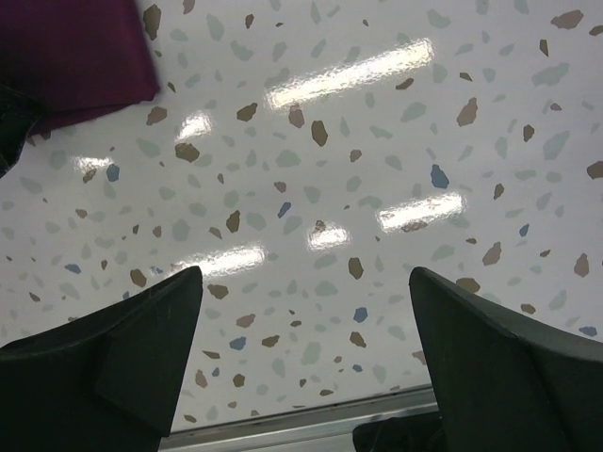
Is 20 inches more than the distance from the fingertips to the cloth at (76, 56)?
yes
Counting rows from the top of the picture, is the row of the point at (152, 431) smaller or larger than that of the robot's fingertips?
larger
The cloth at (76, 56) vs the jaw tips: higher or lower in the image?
higher
